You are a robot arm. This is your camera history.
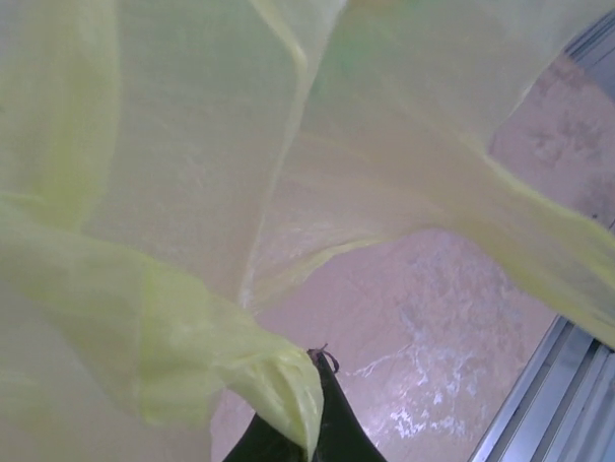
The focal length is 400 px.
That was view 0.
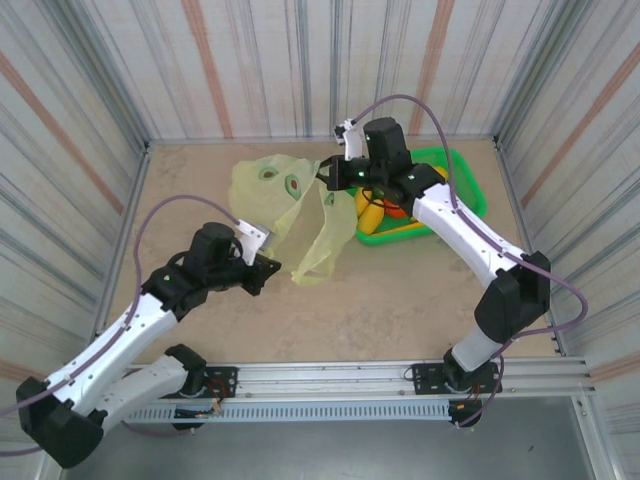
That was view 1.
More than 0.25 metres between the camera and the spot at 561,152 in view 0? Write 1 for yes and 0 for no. 1
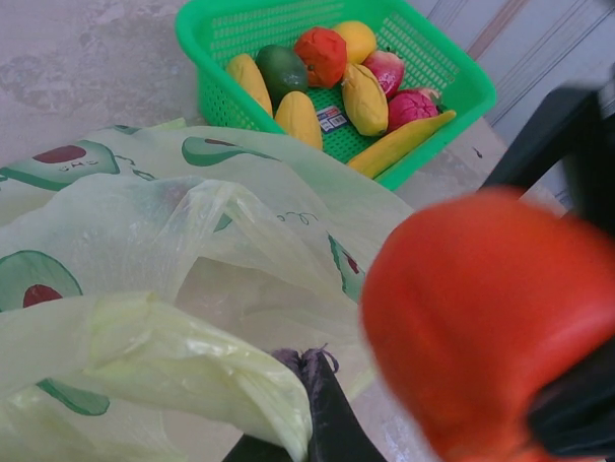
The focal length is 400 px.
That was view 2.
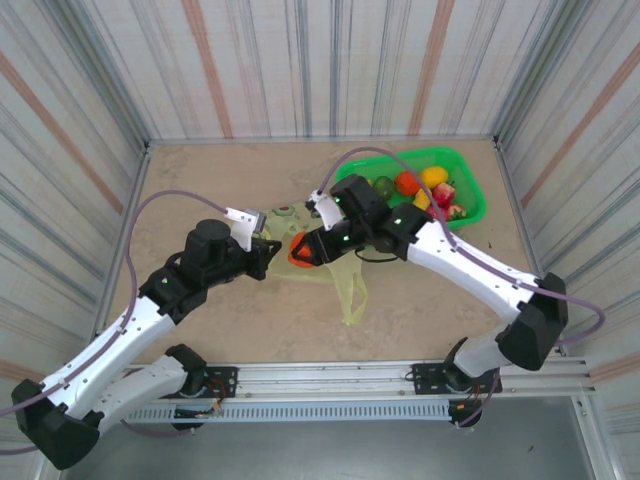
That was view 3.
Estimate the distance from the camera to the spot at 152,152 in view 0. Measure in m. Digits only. 0.275
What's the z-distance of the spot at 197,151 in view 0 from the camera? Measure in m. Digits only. 0.283
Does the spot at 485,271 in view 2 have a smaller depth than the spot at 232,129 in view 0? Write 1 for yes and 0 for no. 1
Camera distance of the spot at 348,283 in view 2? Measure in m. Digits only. 0.197
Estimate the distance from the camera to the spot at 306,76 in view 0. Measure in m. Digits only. 0.320
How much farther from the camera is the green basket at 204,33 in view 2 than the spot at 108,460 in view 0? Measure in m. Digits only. 0.172
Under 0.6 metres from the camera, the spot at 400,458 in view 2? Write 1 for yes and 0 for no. 1
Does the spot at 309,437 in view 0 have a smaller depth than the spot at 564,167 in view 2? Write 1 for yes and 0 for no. 1
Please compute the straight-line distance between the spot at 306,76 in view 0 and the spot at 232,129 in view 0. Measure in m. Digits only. 0.079
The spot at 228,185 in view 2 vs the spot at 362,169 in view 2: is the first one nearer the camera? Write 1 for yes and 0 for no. 1
